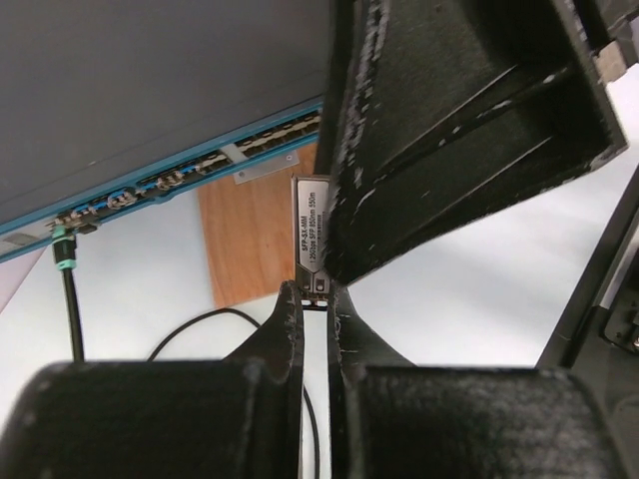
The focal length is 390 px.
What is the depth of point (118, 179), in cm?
25.2
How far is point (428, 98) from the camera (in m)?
0.10
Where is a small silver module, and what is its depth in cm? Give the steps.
Position in the image: (310, 189)
Opposite edges: (310, 177), (311, 298)
Size in pixels = sqrt((311 - 310)^2 + (298 - 177)^2) = 121 px
Real size ≈ 3.9 cm
Depth = focal length * real size / size in pixels = 390 * 3.9 / 121 = 12.6 cm
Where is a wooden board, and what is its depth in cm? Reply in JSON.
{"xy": [247, 225], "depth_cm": 55.6}
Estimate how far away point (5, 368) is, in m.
0.59
